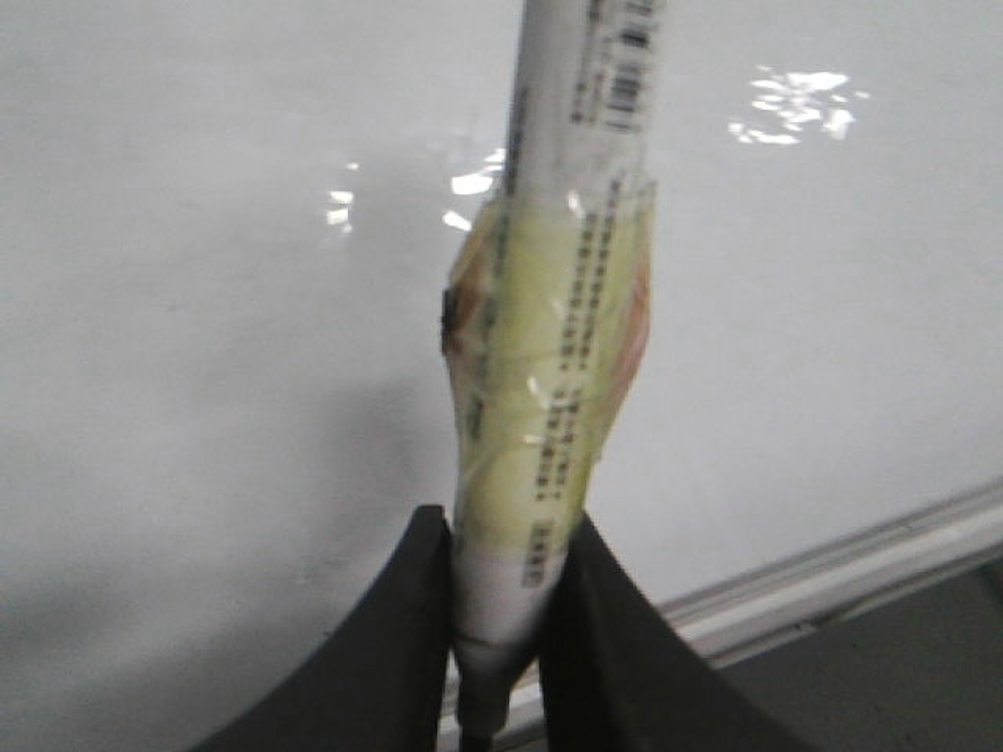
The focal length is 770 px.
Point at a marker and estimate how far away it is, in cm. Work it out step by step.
Position in the image: (544, 312)
Endpoints: (448, 369), (632, 378)
Span in the image = sqrt((632 - 448)^2 + (378 - 369)^2) = 184 px
Physical span: about 2.2 cm
Distance = focal length * physical span / span in the image = 770 * 2.2 / 184 = 9.2 cm
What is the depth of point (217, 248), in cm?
16.6
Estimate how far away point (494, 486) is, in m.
0.09
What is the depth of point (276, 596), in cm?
17.6
